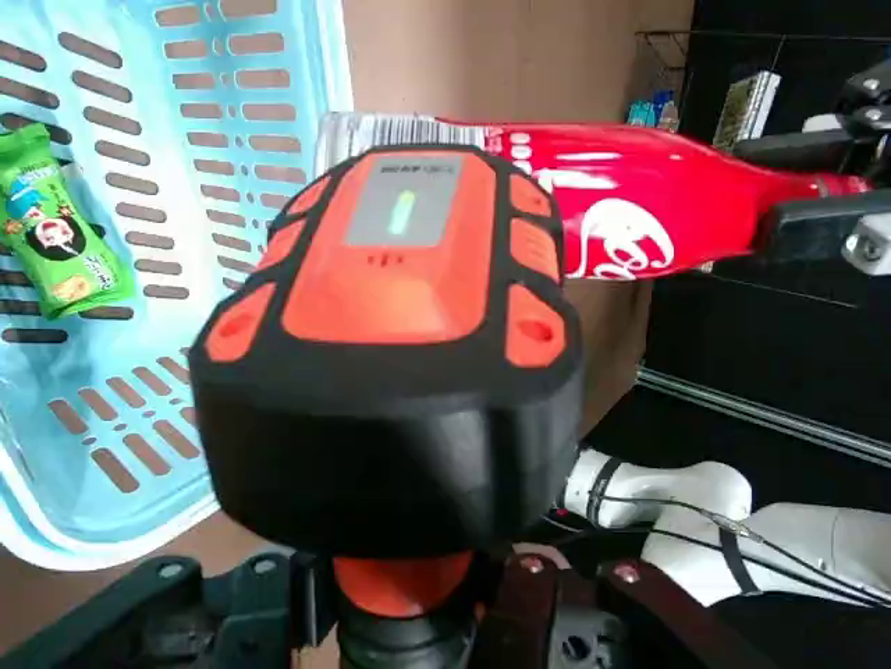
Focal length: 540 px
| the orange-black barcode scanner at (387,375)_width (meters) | 0.063 |
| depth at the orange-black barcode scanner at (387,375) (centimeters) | 7.2 |
